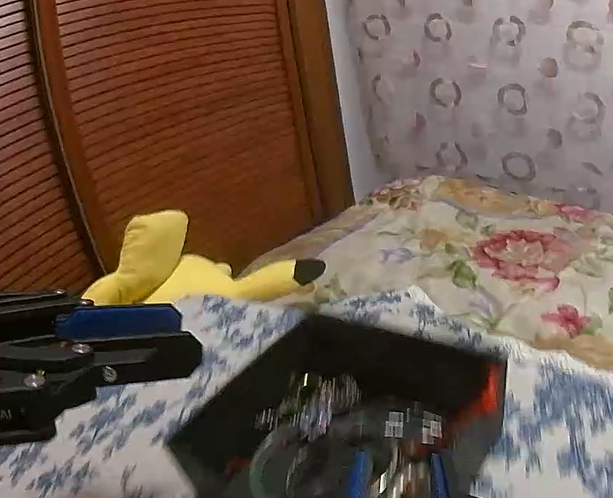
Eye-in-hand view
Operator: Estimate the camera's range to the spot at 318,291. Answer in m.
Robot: 0.918 metres
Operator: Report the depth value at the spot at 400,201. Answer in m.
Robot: 1.325 metres
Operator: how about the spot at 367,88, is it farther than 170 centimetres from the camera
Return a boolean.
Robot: true
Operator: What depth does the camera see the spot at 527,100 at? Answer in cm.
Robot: 172.7 centimetres
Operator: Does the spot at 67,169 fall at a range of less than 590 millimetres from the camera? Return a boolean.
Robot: false
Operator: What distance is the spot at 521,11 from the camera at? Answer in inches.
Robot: 62.1 inches
